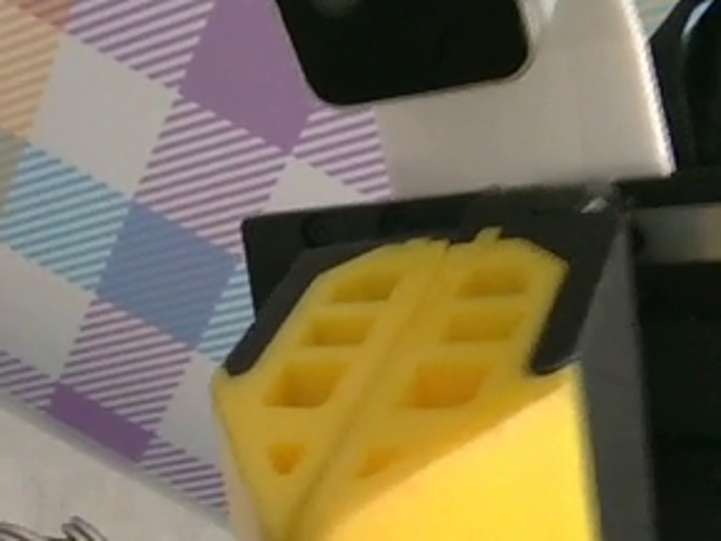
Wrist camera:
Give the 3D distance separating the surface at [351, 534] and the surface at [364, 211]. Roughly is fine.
83mm
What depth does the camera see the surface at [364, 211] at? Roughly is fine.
175mm
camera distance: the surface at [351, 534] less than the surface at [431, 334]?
Yes
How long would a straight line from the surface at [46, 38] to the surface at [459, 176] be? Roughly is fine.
556mm
